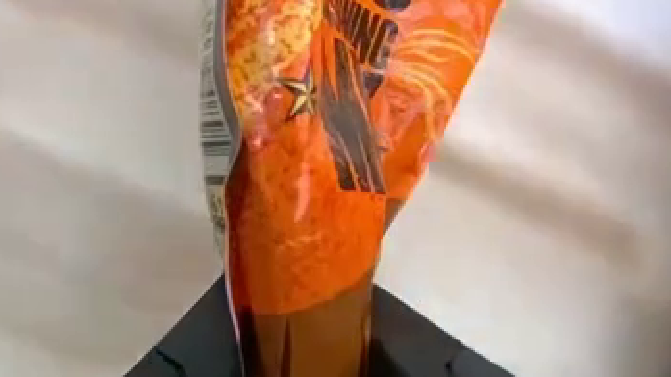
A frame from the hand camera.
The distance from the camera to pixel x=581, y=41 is 7.4 inches.
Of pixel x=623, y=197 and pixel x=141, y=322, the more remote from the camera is pixel x=623, y=197.
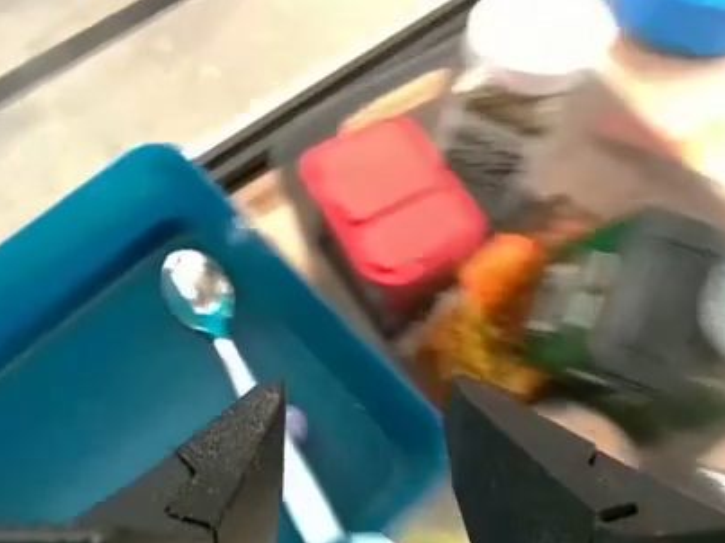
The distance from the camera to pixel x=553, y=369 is 9.3 inches.
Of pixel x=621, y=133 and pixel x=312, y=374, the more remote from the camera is pixel x=621, y=133.
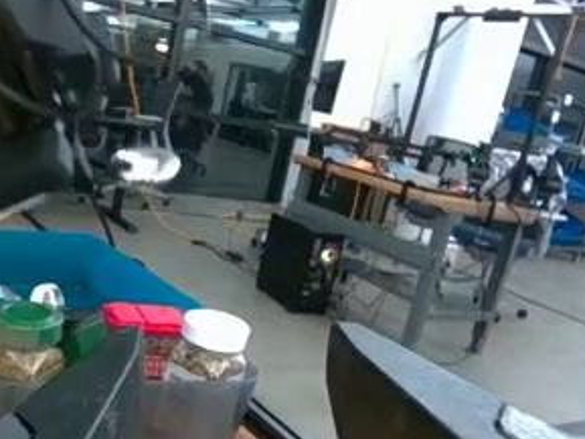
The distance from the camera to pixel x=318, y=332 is 138.0 inches.
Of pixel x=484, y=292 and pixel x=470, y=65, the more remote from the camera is pixel x=470, y=65.
